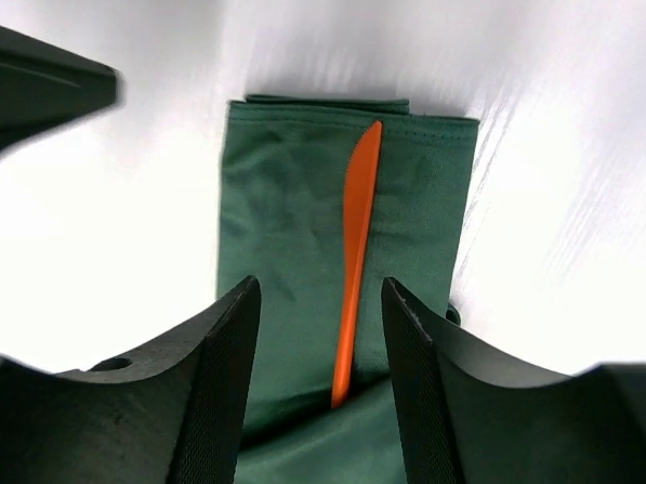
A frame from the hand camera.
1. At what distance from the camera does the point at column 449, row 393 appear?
0.069 m
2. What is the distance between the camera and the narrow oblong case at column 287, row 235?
0.185 m
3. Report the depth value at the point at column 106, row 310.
0.230 m
